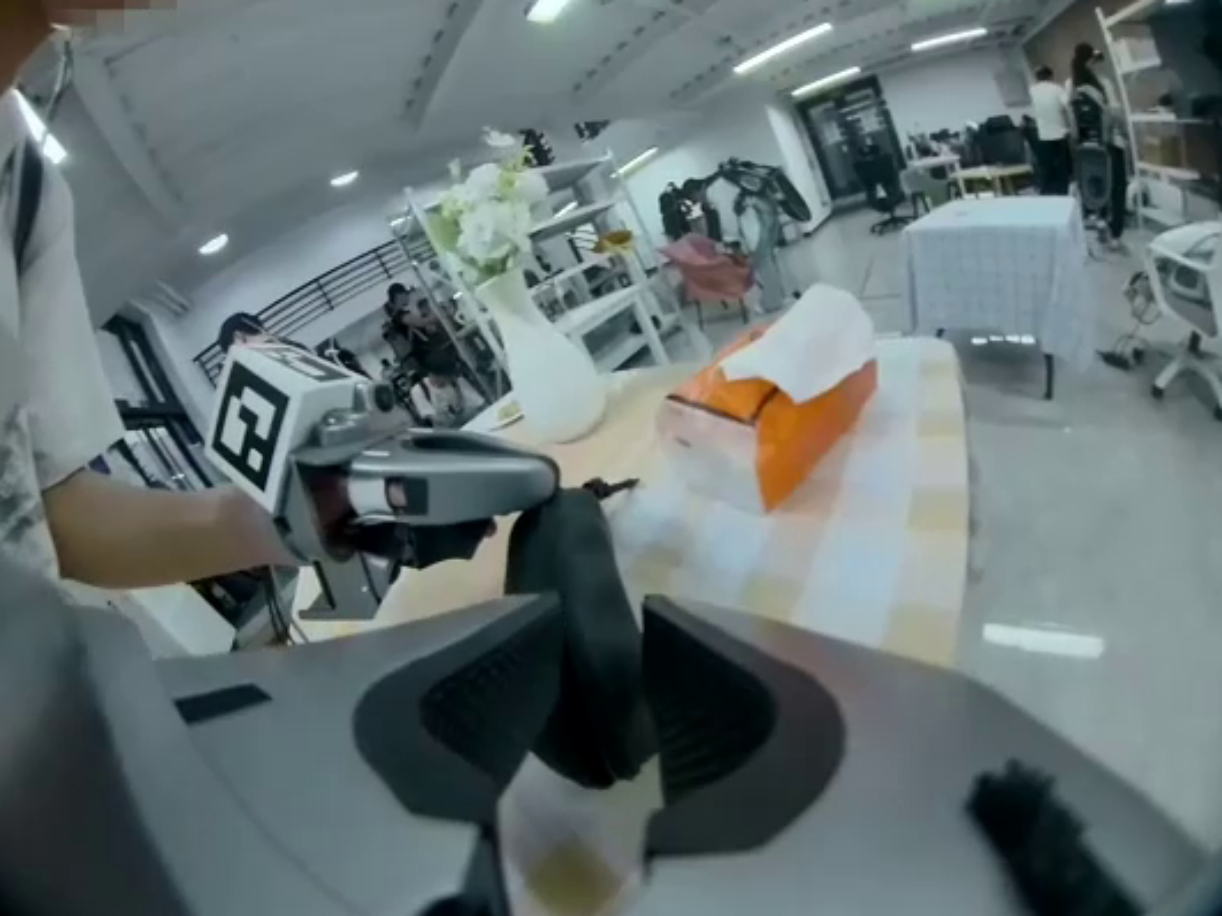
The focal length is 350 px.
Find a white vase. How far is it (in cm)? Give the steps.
Location: (560, 390)
Edge pixels: (508, 369), (572, 342)
Span in the image = sqrt((572 - 508)**2 + (369 - 342)**2) = 69 px
True span ~ 7.9 cm
Depth = focal length * true span / span in the image = 350 * 7.9 / 69 = 40.1 cm
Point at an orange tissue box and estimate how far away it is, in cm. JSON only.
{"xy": [737, 440], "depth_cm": 18.1}
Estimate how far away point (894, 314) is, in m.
1.796
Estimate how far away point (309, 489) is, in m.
0.131
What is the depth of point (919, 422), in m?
0.183
